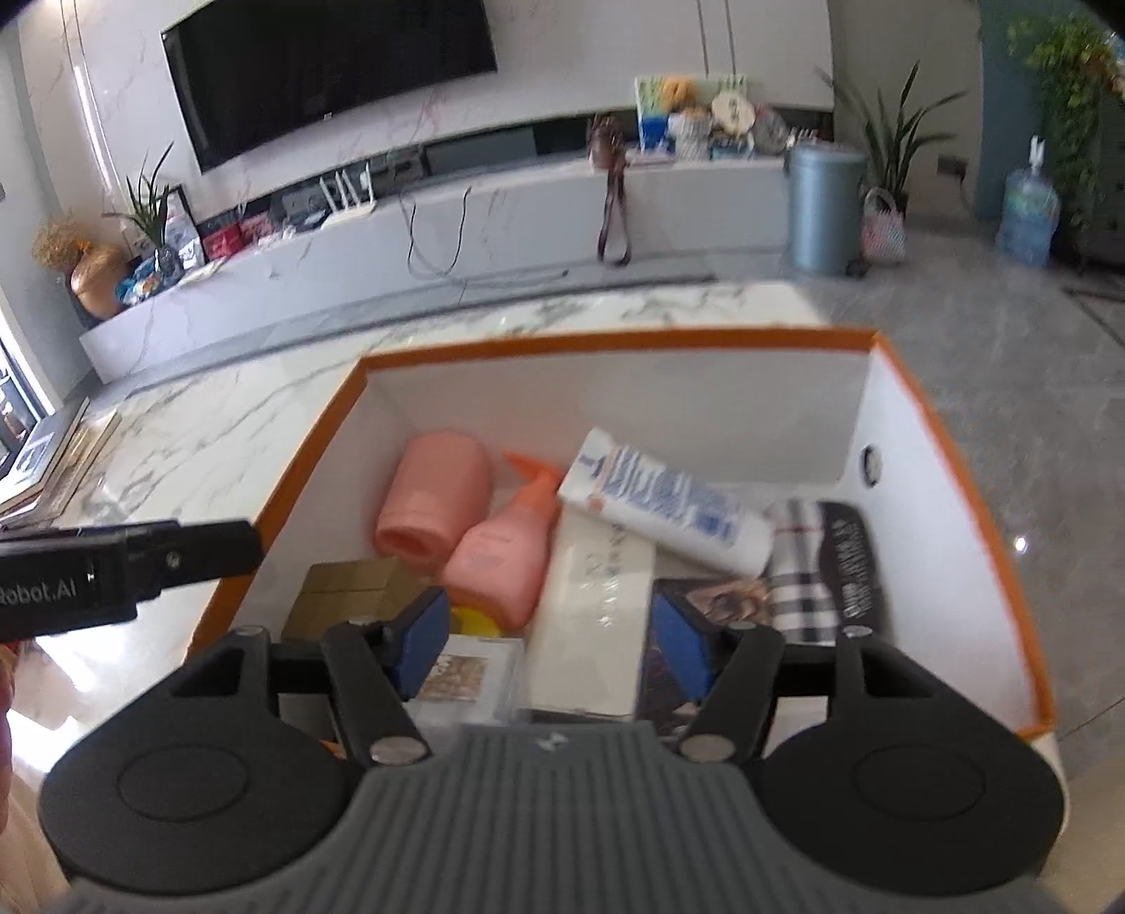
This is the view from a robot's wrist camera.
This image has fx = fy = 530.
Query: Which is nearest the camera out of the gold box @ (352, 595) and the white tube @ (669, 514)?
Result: It looks like the gold box is nearer.
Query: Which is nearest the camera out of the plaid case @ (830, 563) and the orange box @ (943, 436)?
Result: It looks like the orange box is nearer.
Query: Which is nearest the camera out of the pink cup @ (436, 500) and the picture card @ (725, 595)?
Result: It looks like the picture card is nearer.
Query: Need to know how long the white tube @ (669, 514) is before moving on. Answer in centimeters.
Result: Roughly 11.5 cm at its longest.
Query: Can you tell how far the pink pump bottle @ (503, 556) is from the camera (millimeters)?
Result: Roughly 265 mm.
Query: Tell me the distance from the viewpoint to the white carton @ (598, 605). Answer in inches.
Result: About 9.8 in from the camera.
